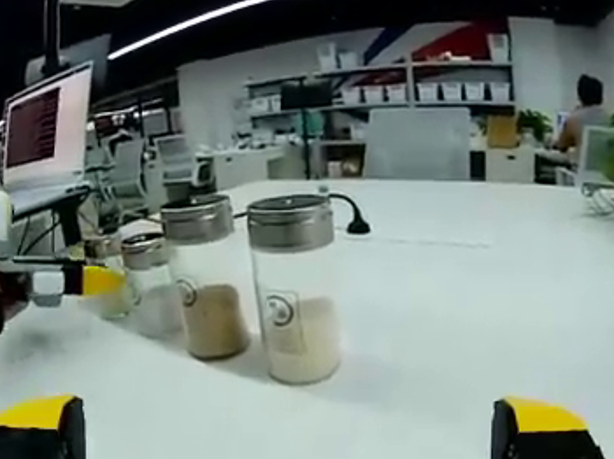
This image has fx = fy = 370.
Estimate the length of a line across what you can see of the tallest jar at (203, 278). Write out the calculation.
Actual span ≈ 4.6 cm
Edge pixels: (177, 283), (238, 272)
Apparent span = √((238 − 177)² + (283 − 272)²) = 62 px
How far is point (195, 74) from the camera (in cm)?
542.1
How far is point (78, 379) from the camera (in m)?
0.251
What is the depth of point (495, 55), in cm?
387.3
